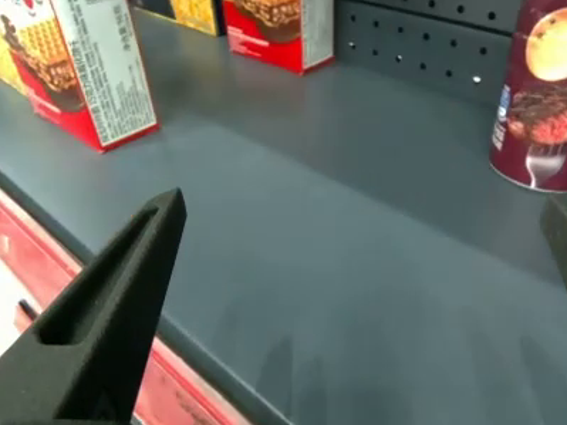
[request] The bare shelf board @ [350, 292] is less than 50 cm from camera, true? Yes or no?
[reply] yes
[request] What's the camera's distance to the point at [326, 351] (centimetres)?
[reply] 19
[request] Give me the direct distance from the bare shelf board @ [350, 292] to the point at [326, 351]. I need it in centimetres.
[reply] 3
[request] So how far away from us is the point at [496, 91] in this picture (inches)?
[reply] 13
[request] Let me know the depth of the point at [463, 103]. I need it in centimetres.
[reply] 35
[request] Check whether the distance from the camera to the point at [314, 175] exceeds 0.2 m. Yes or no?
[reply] yes
